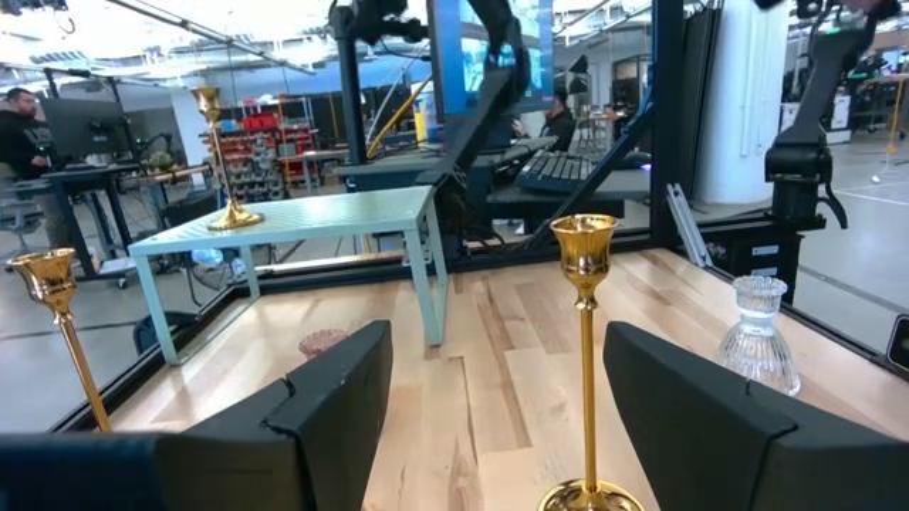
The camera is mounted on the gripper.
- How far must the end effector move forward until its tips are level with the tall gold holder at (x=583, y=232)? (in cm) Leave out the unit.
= 10
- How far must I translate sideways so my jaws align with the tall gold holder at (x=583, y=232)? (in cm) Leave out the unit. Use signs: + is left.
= -5
